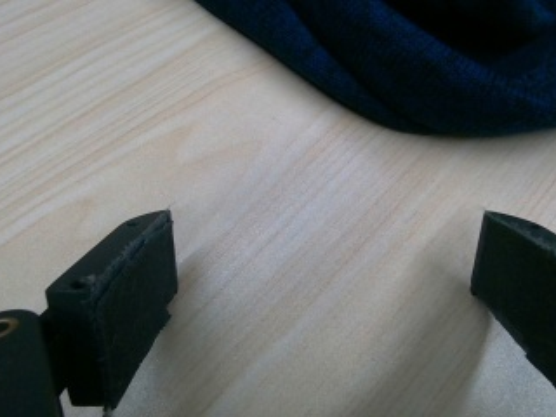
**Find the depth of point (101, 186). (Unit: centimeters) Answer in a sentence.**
The camera sees point (101, 186) at a depth of 12 cm.

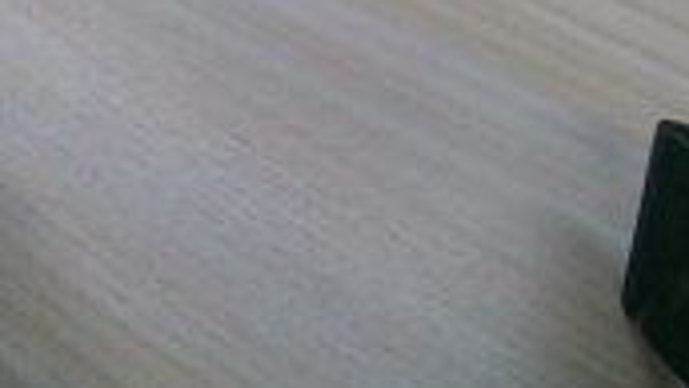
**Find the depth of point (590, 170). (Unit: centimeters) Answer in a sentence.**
The camera sees point (590, 170) at a depth of 12 cm.

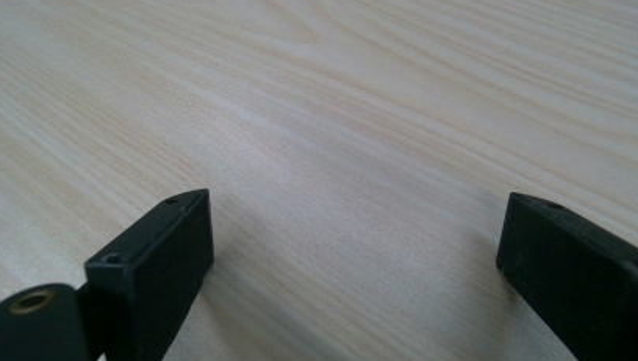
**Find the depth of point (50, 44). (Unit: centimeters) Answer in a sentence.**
The camera sees point (50, 44) at a depth of 15 cm.

